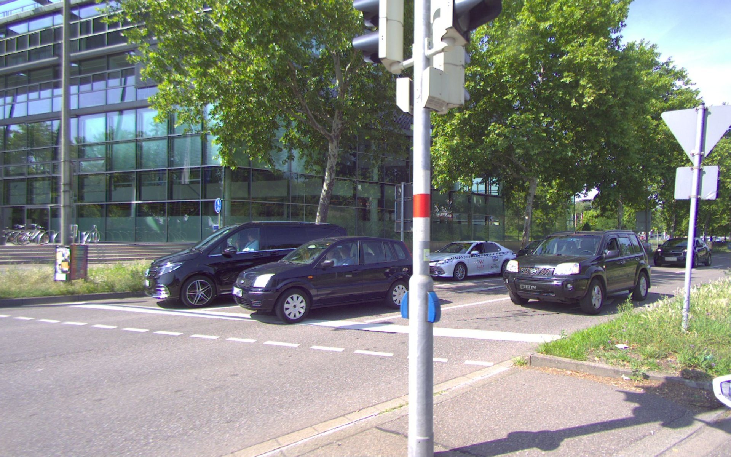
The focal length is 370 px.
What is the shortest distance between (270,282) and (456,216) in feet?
143

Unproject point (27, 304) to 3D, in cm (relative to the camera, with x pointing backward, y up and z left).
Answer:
(-808, -151, 736)

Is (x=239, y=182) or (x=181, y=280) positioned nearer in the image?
(x=181, y=280)

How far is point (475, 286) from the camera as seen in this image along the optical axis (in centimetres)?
1078

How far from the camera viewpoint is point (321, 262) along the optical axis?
7.01m

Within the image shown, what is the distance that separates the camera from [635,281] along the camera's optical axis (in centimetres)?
888

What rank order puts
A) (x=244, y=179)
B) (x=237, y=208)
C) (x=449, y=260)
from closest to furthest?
(x=449, y=260), (x=244, y=179), (x=237, y=208)

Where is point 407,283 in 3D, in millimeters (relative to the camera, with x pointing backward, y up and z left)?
(-8298, -1099, -860)

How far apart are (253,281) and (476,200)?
146ft

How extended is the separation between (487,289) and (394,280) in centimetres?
350

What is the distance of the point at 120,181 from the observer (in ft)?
141

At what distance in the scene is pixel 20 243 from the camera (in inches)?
707

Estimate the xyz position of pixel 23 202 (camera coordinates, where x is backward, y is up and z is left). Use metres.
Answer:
(-27.04, 2.01, 24.92)

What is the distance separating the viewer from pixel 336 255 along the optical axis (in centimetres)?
796

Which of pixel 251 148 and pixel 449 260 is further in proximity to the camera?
pixel 251 148

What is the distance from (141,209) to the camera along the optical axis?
39.3 meters

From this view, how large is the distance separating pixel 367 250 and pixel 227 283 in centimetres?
333

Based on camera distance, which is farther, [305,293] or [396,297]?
[396,297]

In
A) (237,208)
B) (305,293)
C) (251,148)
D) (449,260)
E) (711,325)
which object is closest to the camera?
(711,325)

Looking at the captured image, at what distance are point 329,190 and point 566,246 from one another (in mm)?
9180

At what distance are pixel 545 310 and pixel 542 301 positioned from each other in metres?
0.94

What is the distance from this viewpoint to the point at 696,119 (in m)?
4.96

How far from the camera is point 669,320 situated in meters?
4.58
